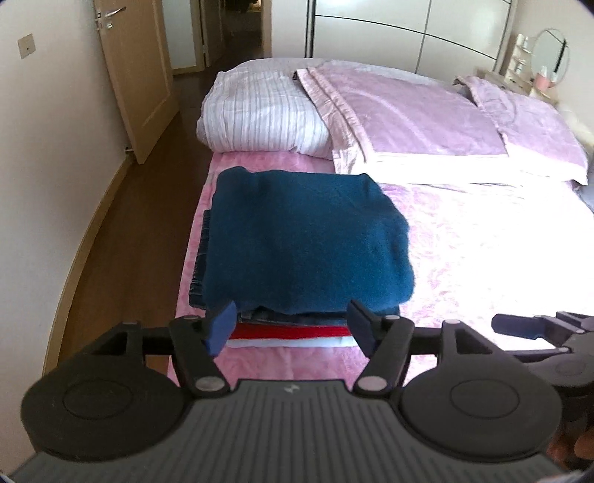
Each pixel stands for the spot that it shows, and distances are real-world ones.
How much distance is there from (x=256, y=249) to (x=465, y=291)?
0.470 m

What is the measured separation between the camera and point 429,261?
569 millimetres

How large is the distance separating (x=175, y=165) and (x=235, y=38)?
2.848 meters

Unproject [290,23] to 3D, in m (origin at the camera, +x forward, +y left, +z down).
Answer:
(1.468, 0.012, -1.444)

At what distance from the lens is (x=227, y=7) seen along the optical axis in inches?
109.78

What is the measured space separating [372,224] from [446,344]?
11.86 inches

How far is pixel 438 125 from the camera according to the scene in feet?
2.217

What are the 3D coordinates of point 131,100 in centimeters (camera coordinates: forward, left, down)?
(128.0, 93.7, -80.3)

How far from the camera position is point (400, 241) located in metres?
0.357

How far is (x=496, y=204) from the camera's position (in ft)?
2.334

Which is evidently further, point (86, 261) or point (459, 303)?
point (86, 261)

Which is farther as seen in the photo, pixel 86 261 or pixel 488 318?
pixel 86 261

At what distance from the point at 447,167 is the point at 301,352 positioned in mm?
625

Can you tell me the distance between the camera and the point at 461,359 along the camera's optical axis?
0.063m

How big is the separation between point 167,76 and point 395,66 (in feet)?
5.711

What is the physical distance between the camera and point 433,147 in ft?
2.151

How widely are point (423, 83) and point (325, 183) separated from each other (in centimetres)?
84.6

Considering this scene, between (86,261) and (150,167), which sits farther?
(150,167)

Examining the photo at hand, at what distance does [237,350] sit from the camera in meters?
0.420

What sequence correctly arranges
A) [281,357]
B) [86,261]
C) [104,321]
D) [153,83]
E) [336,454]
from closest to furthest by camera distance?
[336,454] → [281,357] → [104,321] → [86,261] → [153,83]

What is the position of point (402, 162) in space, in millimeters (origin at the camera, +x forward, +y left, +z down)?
(645, -277, -193)

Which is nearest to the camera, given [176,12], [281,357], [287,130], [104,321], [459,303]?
[281,357]

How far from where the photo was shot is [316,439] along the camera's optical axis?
1.73 inches
